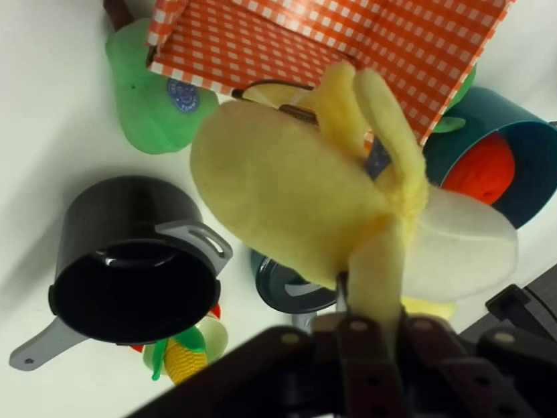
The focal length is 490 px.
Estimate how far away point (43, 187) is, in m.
0.37
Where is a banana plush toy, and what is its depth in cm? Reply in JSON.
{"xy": [420, 243], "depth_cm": 16.6}
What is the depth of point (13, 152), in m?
0.35
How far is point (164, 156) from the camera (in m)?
0.39
